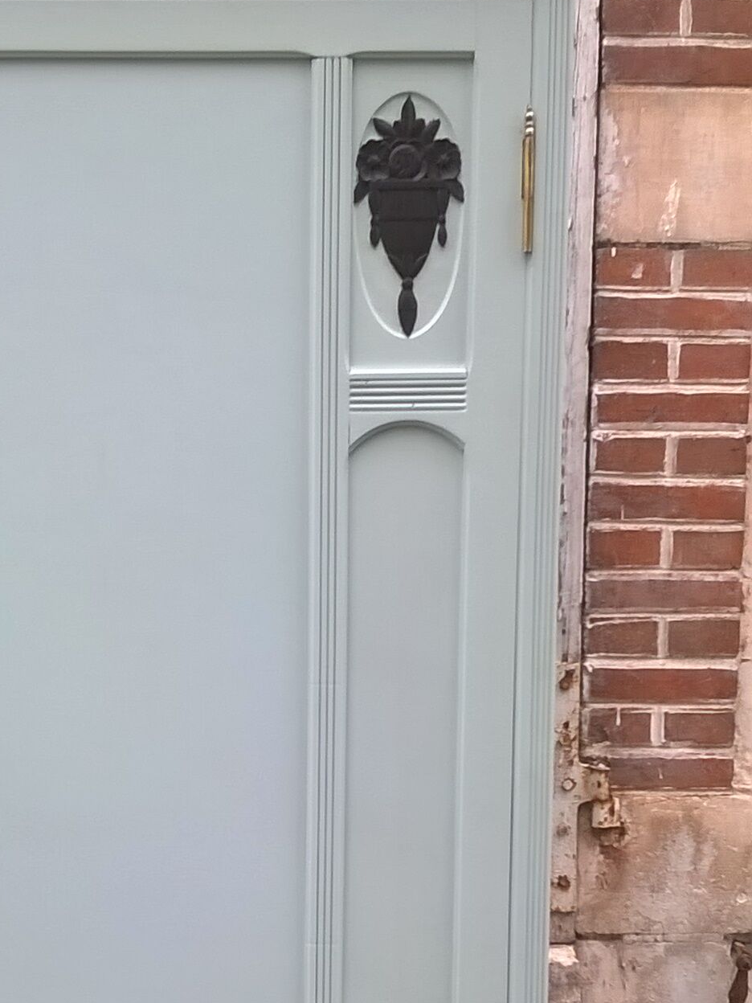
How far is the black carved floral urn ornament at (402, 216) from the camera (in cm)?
199.8
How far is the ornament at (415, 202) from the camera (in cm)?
199.8
